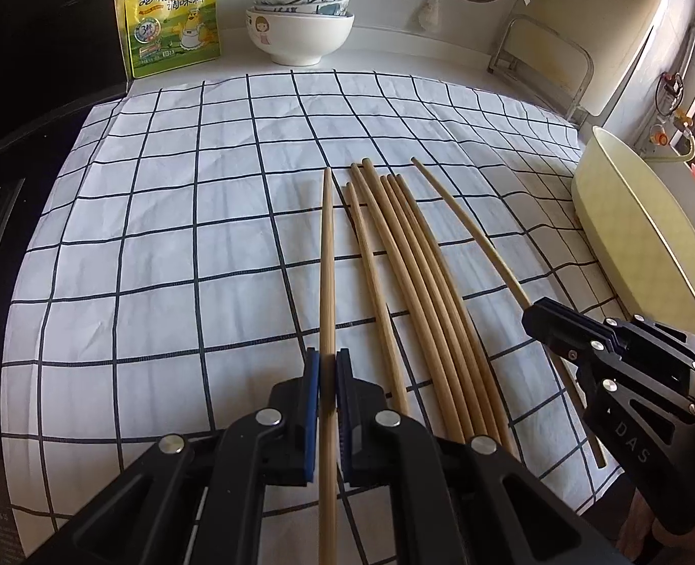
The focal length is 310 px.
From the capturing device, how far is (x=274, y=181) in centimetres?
19.8

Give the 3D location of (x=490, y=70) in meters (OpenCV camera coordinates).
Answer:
(0.320, -0.457, 0.508)

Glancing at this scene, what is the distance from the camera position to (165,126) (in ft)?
0.695

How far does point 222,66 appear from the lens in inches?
12.07

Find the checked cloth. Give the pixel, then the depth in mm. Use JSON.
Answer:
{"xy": [175, 224], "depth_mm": 165}

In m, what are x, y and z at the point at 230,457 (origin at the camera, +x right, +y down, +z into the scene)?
(-0.026, 0.041, 0.060)

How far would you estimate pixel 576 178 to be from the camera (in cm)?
25.4

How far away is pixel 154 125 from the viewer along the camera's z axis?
0.689ft

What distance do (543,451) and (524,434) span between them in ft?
0.064

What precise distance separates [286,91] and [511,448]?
0.341 metres

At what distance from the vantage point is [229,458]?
60mm

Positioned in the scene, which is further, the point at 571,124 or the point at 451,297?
the point at 571,124

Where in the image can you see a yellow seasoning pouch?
(170, 15)

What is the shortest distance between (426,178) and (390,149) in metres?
0.041

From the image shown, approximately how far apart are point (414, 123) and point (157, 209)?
0.804 feet

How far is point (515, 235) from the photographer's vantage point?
0.702 feet

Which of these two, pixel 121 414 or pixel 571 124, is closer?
pixel 121 414

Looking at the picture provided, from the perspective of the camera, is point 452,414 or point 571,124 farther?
point 571,124

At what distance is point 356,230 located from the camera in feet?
0.613
